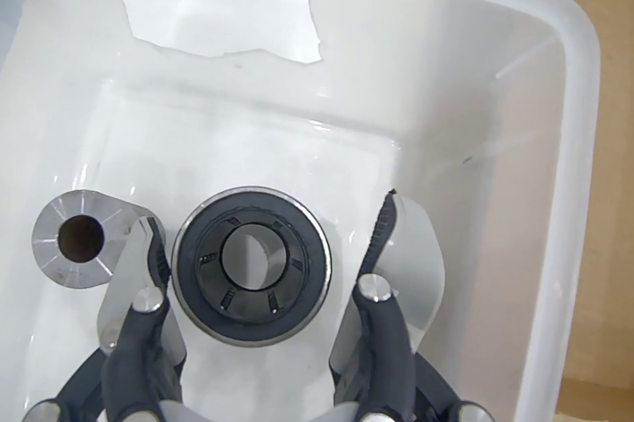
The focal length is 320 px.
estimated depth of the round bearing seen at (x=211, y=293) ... 10 cm
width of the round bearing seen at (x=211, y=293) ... 5 cm
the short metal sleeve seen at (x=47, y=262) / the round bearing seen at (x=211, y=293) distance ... 7 cm
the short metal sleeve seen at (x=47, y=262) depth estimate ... 12 cm
